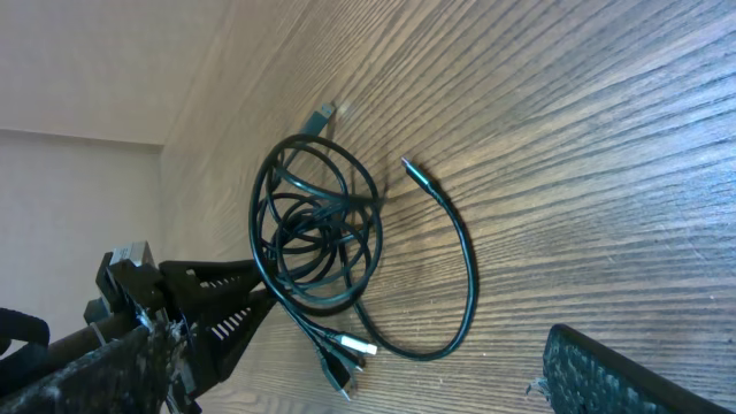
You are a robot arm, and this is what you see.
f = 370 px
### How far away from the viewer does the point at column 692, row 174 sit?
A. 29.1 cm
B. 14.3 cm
B.

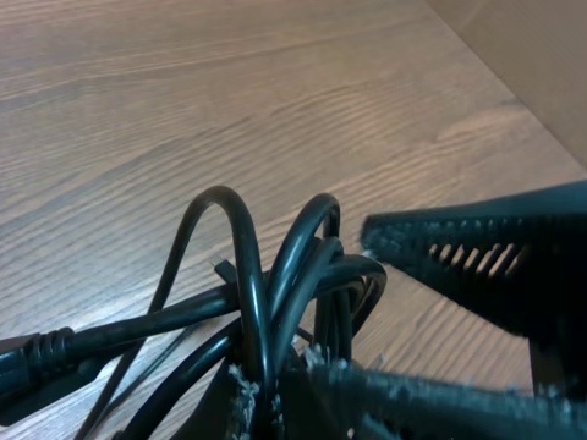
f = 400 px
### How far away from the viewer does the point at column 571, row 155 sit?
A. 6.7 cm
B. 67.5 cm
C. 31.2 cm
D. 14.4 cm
B.

